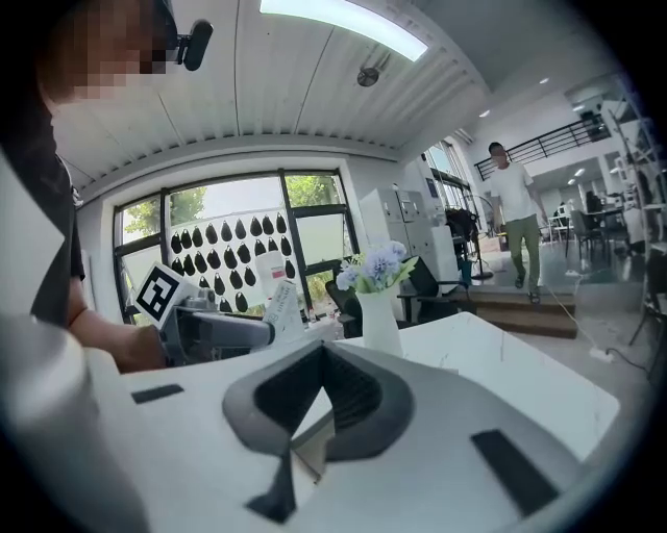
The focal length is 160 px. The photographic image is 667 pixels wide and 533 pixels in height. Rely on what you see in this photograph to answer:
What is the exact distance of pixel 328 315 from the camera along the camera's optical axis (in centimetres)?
206.4

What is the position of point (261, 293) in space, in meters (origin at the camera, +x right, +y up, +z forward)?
(-0.857, -0.359, 1.962)

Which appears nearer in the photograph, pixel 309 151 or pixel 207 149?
pixel 207 149

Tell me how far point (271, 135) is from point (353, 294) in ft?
7.31

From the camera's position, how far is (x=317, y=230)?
227.4 centimetres

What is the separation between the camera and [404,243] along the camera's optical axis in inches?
72.52

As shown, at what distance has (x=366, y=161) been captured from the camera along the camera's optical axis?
91.26 inches

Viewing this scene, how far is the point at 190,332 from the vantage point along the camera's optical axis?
0.460 feet

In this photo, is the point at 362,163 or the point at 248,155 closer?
the point at 248,155

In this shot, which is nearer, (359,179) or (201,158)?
(201,158)

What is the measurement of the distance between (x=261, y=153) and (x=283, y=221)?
3.183 ft

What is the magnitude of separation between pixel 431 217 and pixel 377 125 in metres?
2.02

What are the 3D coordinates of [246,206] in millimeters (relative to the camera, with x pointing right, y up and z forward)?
(-1091, 807, 1942)

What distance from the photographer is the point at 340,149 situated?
2.06 metres

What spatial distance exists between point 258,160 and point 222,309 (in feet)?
6.54

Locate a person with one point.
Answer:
(513, 224)

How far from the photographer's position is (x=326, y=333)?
179.8 centimetres

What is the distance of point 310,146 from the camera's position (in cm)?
186.7
